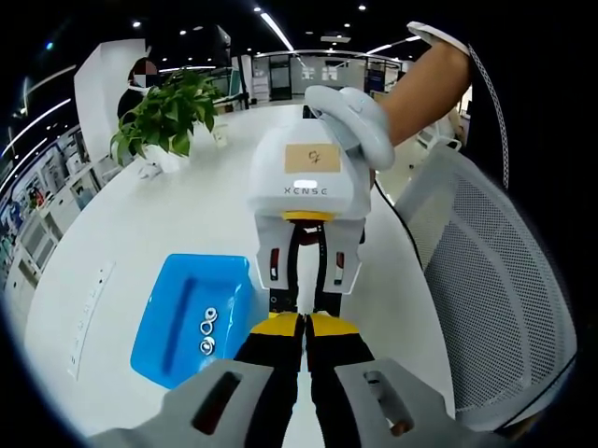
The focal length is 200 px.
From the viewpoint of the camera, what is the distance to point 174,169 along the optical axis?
21.57 inches

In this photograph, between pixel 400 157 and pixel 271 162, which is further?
pixel 400 157

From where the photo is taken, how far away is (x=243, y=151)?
61.9cm

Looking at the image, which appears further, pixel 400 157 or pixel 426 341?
pixel 400 157

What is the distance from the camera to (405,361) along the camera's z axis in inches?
6.31

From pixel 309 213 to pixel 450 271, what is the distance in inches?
11.06

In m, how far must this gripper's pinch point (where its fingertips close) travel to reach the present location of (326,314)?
0.042

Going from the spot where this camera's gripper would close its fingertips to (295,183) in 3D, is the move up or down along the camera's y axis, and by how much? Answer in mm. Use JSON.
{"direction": "up", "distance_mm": 77}

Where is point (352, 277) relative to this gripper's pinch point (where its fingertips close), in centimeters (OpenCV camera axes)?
(3.7, -1.6, 3.7)

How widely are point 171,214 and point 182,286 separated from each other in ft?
0.722

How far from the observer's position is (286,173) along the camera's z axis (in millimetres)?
89

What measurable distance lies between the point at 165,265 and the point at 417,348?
0.328m

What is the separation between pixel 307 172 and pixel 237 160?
54.5 cm

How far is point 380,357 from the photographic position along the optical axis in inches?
6.66

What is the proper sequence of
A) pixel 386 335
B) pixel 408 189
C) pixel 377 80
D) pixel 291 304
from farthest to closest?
1. pixel 377 80
2. pixel 408 189
3. pixel 386 335
4. pixel 291 304

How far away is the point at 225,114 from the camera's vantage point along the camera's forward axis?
1400 mm

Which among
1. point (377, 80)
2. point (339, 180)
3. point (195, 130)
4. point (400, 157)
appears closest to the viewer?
point (339, 180)

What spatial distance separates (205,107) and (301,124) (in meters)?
0.530

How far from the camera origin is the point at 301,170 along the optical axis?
3.46 inches

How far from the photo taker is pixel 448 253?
254 mm

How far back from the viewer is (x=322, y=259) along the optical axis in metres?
0.158

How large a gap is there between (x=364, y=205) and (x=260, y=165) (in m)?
0.061

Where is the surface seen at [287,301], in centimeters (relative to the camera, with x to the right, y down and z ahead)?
(-1.3, 6.3, 15.6)

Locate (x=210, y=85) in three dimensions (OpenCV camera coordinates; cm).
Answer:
(-29.6, -44.9, 46.5)

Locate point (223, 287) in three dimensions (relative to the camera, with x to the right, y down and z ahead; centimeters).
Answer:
(-10.7, 8.4, 24.4)

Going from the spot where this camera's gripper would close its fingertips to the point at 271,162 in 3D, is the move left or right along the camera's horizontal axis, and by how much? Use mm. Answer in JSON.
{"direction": "left", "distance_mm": 19}

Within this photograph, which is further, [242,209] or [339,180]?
[242,209]
